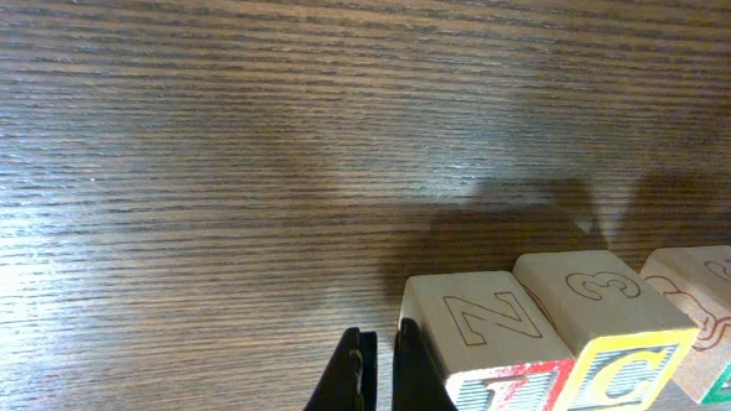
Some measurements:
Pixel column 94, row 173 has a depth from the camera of 77 millimeters.
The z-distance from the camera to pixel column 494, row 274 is 103 millimeters.
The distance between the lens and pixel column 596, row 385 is 87 millimeters.
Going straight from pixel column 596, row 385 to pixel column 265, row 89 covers 94 millimeters.
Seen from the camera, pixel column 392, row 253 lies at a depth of 99 millimeters.
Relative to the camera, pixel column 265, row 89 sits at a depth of 75 millimeters.
